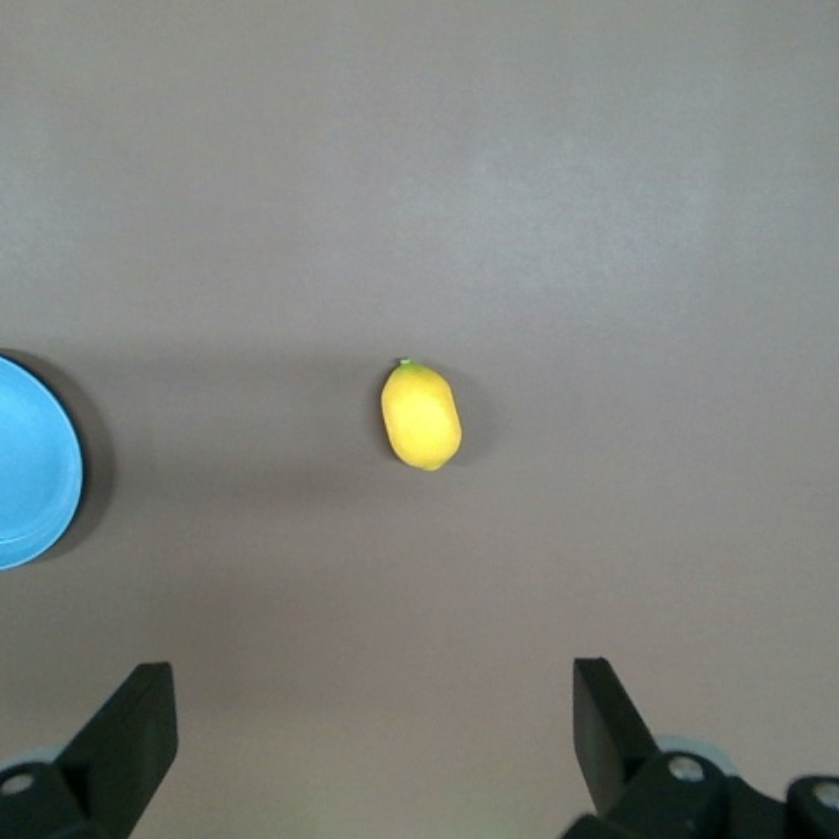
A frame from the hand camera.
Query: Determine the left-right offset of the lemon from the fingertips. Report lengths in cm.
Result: 1.6cm right
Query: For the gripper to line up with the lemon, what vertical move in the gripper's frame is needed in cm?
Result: 2.1cm up
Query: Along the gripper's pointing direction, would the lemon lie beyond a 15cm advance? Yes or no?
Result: yes
